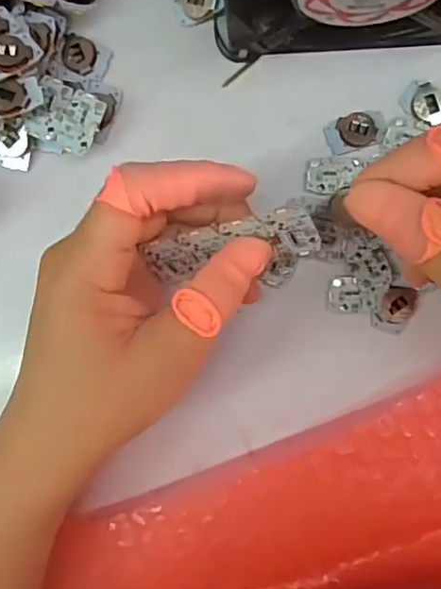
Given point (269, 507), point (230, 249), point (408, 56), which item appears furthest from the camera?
point (408, 56)

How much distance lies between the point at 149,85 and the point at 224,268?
12.7 centimetres

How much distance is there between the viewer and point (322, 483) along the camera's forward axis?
0.241 metres

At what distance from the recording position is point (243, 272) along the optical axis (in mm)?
215

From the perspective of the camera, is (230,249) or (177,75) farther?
(177,75)

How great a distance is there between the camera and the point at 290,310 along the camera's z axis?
0.282 metres

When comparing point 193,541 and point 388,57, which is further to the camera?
point 388,57

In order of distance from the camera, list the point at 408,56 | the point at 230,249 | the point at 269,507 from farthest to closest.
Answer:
the point at 408,56, the point at 269,507, the point at 230,249

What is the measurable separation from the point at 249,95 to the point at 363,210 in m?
0.114

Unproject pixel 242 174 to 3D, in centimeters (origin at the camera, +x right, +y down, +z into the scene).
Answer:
(0.8, -4.6, 20.7)

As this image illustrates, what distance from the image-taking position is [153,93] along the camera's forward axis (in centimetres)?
28.3

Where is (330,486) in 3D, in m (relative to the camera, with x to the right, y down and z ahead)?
(0.047, 0.082, 0.242)

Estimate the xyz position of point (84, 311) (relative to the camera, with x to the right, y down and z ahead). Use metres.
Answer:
(-0.048, 0.005, 0.199)

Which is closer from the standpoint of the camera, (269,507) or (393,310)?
(269,507)

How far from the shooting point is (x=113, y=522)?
25.4 cm

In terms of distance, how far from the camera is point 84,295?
0.197 metres

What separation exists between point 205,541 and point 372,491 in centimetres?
7.5

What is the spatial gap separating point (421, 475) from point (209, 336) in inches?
4.36

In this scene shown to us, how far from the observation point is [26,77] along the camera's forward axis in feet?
0.846

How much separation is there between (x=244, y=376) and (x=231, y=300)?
0.282ft

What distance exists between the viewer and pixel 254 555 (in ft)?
0.840

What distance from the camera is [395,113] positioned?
274 millimetres

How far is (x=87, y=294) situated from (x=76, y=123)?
0.377 ft
